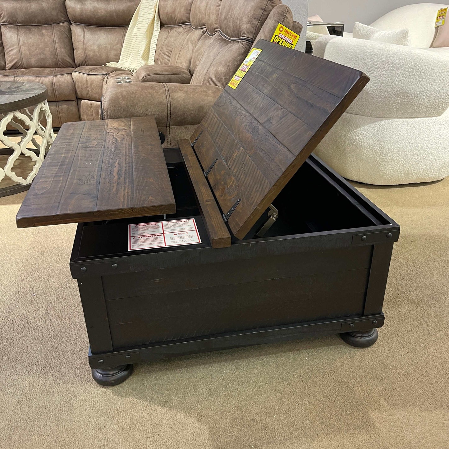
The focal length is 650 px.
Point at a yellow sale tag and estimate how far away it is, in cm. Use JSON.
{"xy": [244, 67], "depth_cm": 293.3}
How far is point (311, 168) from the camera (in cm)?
286.8
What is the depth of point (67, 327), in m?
2.68
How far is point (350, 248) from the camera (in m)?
2.35
